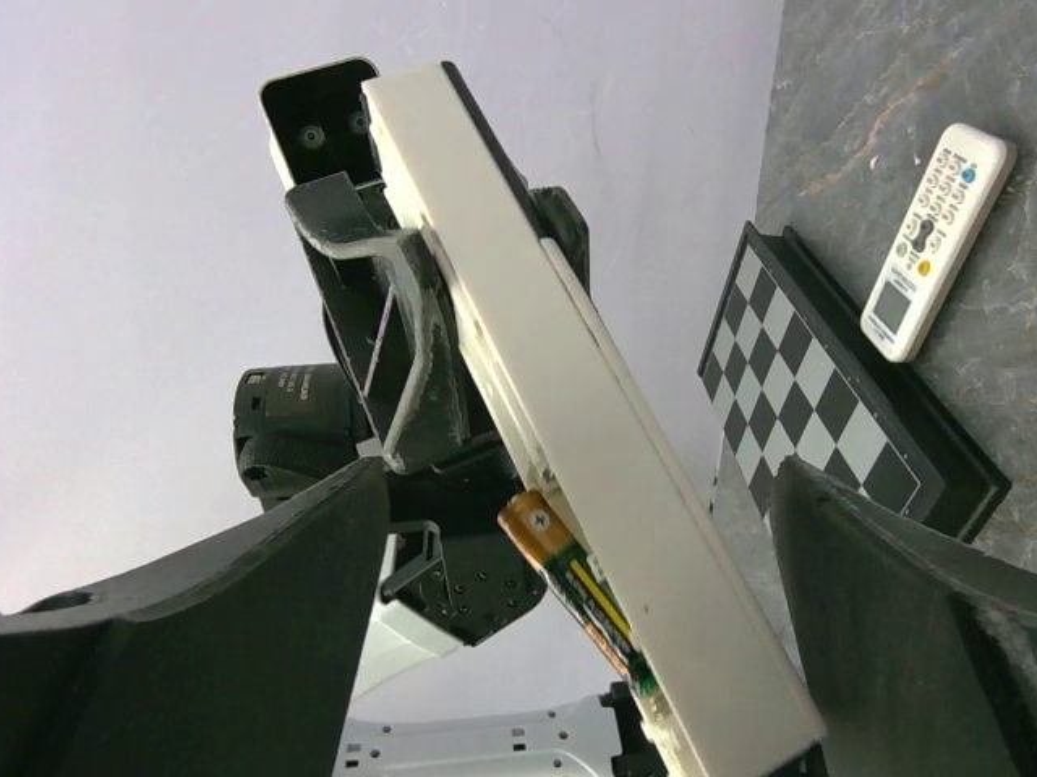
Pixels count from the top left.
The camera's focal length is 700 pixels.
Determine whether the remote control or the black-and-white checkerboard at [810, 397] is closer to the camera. The remote control.
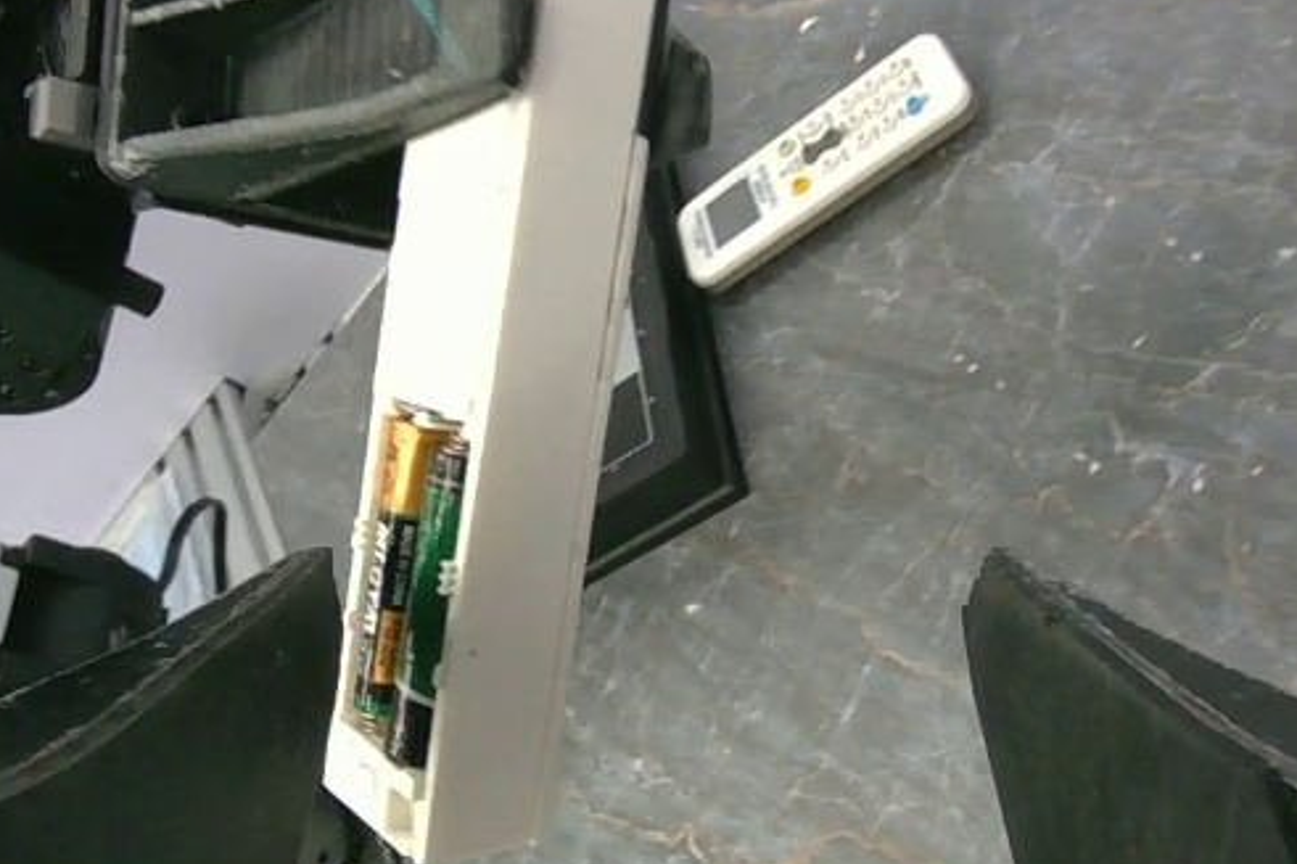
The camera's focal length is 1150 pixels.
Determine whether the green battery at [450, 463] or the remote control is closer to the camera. The green battery.
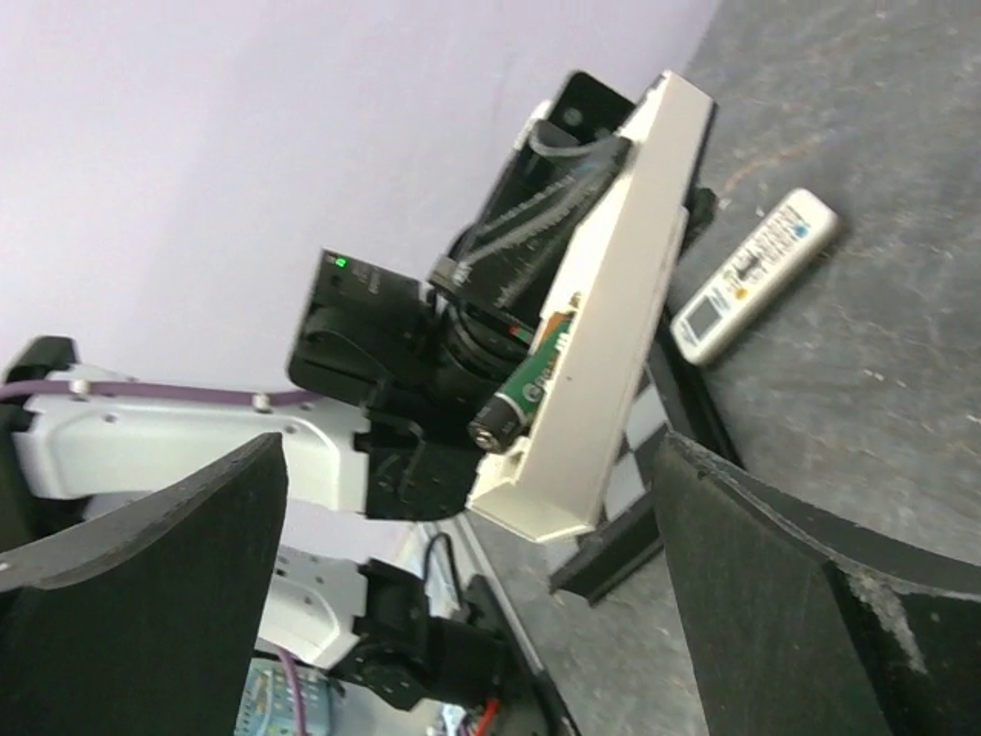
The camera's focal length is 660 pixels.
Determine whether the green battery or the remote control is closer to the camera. The green battery.
